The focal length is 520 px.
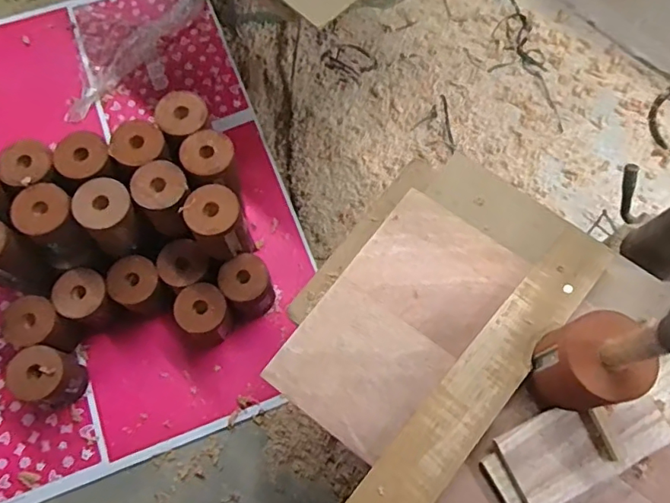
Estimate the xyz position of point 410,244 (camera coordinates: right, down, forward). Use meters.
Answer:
(0.085, -0.007, 0.589)

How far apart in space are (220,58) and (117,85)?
0.678 feet

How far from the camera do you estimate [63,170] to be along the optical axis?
0.75 meters

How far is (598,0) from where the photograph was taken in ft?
3.61

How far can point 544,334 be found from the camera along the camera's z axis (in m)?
0.53

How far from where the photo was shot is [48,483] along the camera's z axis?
77.7cm

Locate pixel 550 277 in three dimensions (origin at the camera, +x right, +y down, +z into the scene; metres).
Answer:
(0.233, 0.028, 0.563)

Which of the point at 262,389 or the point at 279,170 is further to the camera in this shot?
the point at 279,170

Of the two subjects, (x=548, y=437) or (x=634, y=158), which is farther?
(x=634, y=158)

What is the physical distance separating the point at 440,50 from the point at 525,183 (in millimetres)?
333

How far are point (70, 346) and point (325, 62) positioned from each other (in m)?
0.70

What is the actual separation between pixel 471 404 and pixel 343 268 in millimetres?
196

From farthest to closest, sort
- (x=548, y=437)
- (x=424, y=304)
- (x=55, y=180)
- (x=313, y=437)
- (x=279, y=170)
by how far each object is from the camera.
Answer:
1. (x=279, y=170)
2. (x=313, y=437)
3. (x=55, y=180)
4. (x=424, y=304)
5. (x=548, y=437)

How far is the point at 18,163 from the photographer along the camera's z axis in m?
0.74

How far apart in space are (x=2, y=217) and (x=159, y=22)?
0.55m

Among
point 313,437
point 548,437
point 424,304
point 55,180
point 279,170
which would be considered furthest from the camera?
point 279,170

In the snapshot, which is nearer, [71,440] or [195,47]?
[71,440]

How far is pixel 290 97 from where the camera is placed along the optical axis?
1022mm

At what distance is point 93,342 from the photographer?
2.794 ft

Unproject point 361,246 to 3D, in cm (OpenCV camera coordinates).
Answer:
(3.0, -0.6, 58.9)

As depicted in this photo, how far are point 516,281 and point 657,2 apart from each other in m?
0.81

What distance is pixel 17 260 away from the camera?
75.2 centimetres

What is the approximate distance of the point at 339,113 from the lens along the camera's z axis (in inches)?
39.71
